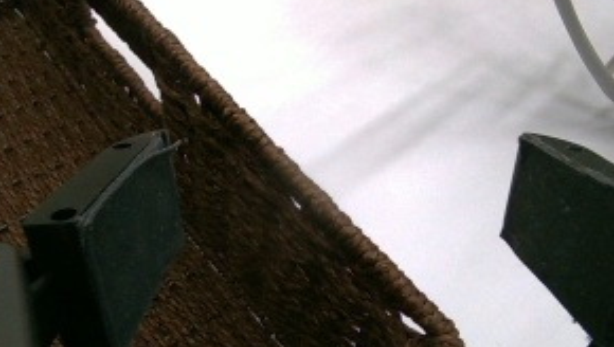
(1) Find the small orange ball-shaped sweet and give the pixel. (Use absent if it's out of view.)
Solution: absent
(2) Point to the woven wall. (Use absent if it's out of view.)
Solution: 293,204
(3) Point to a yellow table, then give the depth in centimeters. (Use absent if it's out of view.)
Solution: absent
